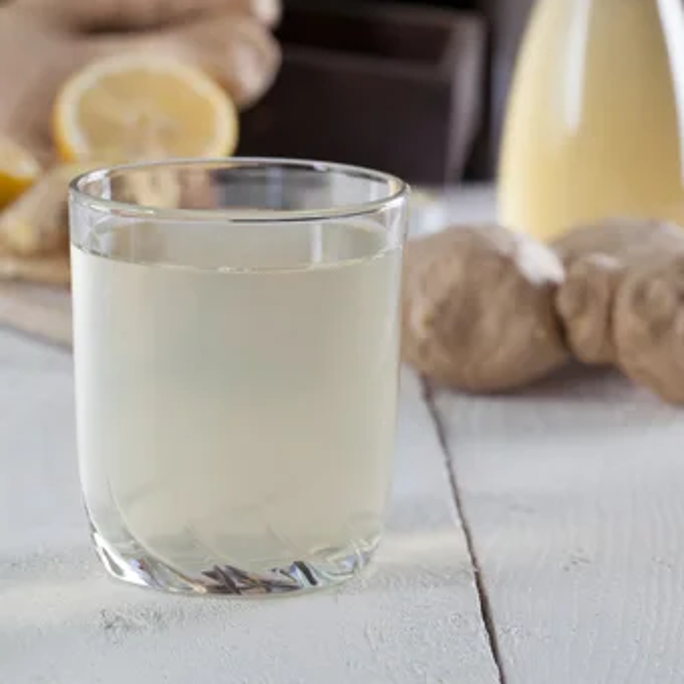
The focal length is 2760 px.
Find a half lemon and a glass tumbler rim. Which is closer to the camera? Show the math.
Half lemon: pixel (141, 111), depth: about 92.0 cm
Glass tumbler rim: pixel (238, 214), depth: about 65.3 cm
Comparison: 65.3 < 92.0
Closer to the camera: glass tumbler rim
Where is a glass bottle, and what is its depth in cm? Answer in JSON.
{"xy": [608, 7], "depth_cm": 85.9}
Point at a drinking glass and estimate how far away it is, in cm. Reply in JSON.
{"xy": [236, 369], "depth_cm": 60.8}
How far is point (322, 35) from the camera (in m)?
1.073
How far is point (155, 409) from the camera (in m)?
0.611
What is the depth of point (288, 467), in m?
0.610
